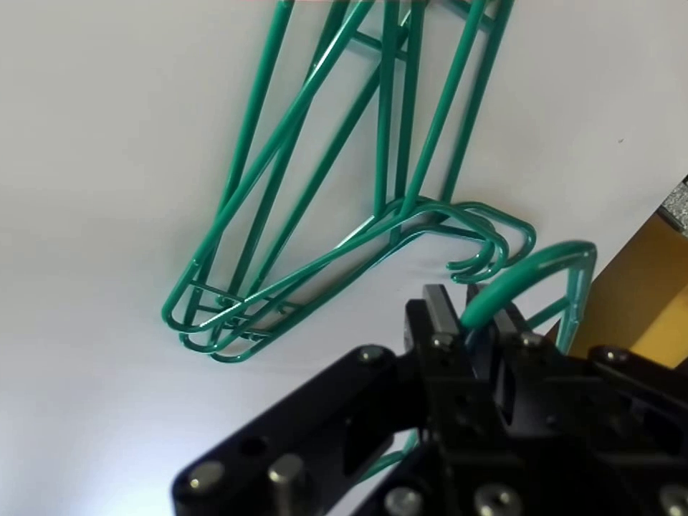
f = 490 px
camera range to the point at column 429, row 206 (millimeters): 380
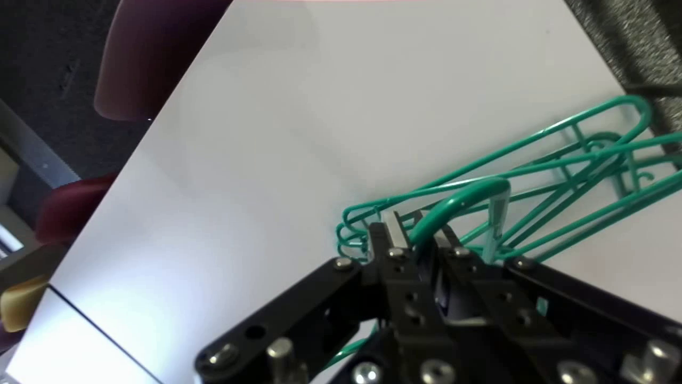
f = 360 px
camera range to the point at column 464, row 18 (millimeters): 386
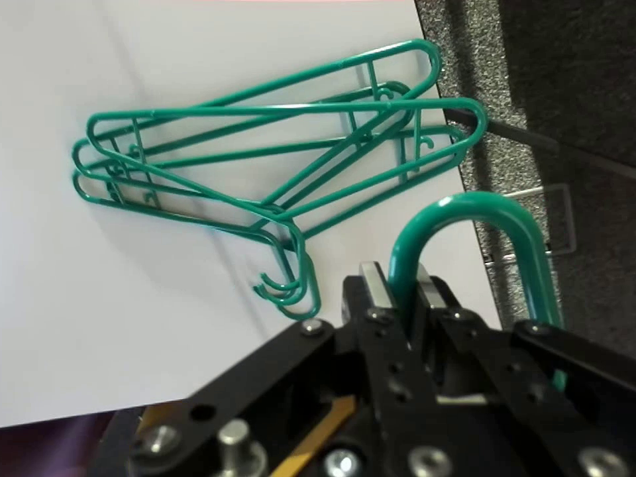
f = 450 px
camera range to the worktop at column 84, row 299 (millimeters): 646
